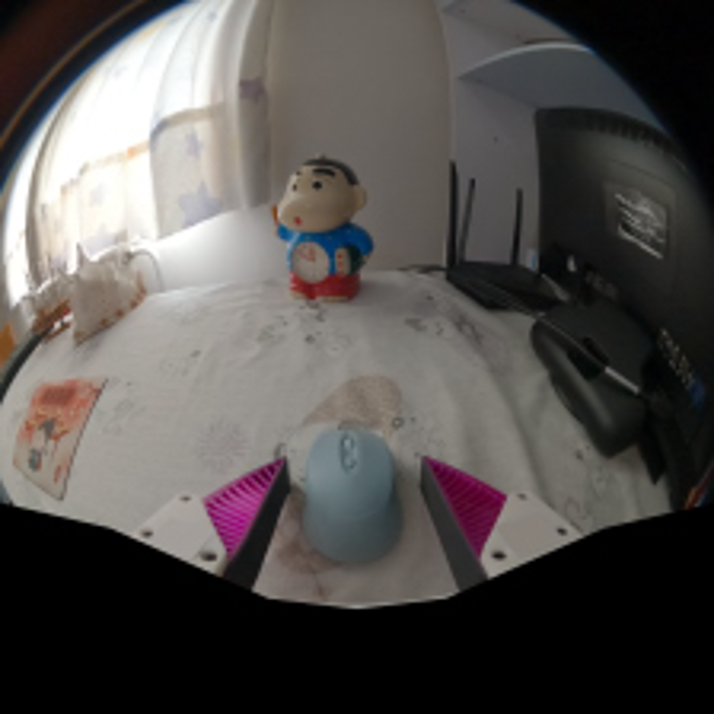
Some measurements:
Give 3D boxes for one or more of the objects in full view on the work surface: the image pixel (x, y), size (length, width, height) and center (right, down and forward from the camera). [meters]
1. light blue computer mouse: [352, 508], [0.086, 0.060, 0.033], [-0.002, 0.091, 0.164] m

